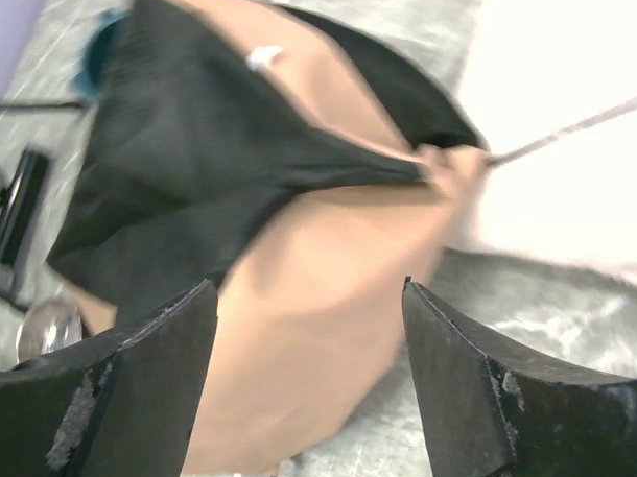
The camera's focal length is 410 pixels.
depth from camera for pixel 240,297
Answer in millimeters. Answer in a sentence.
Along the camera's viewing axis, pixel 240,297 is 288 millimeters out.
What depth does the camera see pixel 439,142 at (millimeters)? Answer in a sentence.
Pixel 439,142 is at a depth of 319 millimeters.
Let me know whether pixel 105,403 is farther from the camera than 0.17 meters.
no
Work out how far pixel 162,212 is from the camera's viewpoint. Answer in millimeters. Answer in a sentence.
From the viewpoint of this photo, pixel 162,212 is 443 millimeters away.
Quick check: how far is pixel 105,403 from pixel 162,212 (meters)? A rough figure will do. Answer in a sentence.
As the crow flies, pixel 105,403 to pixel 162,212 is 0.40 meters.
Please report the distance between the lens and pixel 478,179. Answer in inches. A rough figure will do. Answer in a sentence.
The camera sees pixel 478,179 at a depth of 12 inches.
